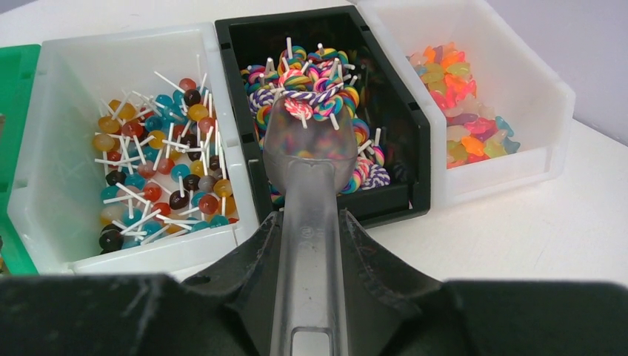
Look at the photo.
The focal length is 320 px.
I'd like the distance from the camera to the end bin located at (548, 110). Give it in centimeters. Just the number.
24.3

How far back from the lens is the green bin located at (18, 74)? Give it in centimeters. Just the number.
21.4

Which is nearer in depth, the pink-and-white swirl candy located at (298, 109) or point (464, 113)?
pink-and-white swirl candy located at (298, 109)

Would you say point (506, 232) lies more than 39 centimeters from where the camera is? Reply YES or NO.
NO

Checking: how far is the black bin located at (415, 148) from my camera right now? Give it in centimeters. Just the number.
21.2

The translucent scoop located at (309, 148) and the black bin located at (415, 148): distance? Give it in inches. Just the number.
3.2

